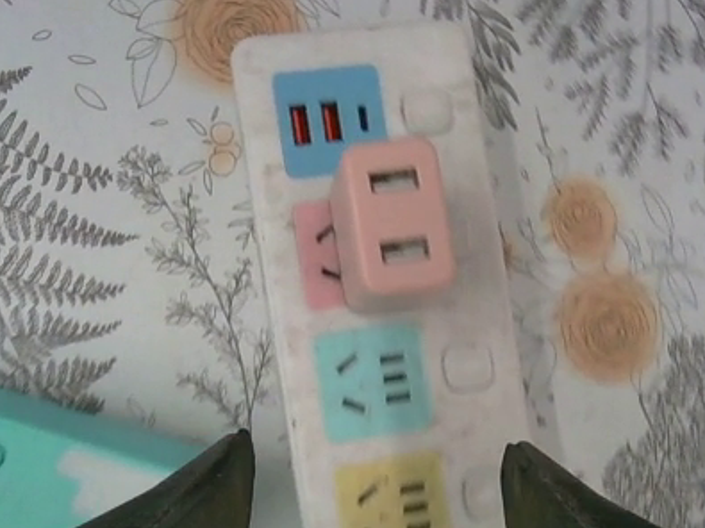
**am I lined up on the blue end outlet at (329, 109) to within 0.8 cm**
No.

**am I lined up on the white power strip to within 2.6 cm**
No.

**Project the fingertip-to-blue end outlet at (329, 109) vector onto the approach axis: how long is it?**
12.4 cm.

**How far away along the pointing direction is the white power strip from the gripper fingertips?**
5.3 cm.

